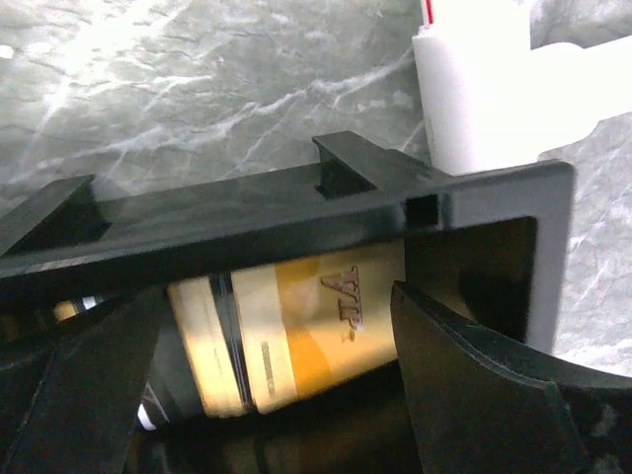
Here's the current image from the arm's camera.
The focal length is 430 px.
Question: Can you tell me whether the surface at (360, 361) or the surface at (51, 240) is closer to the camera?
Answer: the surface at (51, 240)

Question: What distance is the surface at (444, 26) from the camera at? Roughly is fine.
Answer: approx. 129 mm

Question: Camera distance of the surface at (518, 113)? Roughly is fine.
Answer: approx. 136 mm

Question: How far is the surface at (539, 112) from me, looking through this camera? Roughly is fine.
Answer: approx. 139 mm

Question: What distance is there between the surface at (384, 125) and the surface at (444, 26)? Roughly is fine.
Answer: approx. 40 mm

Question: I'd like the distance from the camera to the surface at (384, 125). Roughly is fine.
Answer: approx. 160 mm

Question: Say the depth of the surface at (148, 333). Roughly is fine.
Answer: approx. 132 mm

